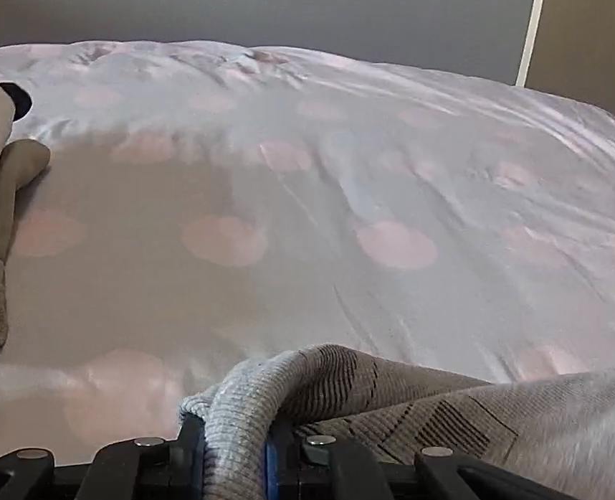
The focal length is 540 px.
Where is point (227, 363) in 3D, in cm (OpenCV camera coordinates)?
(-4.8, 6.8, 31.4)

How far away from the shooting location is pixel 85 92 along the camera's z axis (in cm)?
68.0

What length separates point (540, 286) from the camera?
441 mm

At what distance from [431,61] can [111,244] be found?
1638mm

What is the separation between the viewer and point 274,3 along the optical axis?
5.320 feet

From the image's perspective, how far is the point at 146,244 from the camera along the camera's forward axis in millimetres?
401

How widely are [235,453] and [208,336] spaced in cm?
22.8

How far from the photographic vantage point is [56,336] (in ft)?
1.005

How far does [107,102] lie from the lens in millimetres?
650

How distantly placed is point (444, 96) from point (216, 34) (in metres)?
1.007

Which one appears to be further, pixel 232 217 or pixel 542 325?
pixel 232 217

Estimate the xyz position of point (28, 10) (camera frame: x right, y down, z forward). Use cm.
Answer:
(-89.4, -82.3, 147.7)

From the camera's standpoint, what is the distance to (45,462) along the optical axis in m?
0.079

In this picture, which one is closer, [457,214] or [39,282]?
[39,282]

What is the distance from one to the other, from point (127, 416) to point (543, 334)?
0.309m

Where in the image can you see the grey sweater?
(377, 407)

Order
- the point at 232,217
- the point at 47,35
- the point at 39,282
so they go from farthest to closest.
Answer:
1. the point at 47,35
2. the point at 232,217
3. the point at 39,282

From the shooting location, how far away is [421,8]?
1.676 meters
